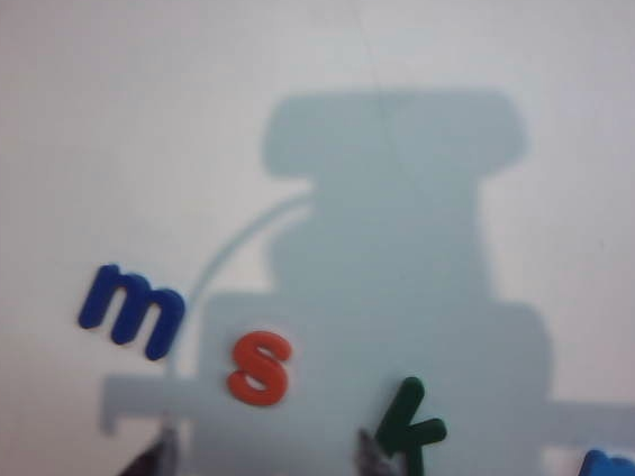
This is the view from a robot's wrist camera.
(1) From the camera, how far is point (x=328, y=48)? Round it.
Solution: About 17 cm
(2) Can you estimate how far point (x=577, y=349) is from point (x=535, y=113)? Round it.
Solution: About 7 cm
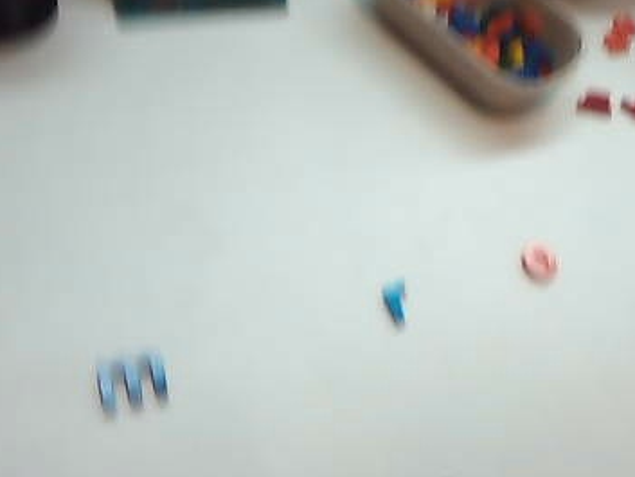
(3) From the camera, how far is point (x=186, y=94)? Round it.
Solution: About 59 cm
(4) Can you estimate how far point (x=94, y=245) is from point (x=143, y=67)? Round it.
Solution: About 15 cm
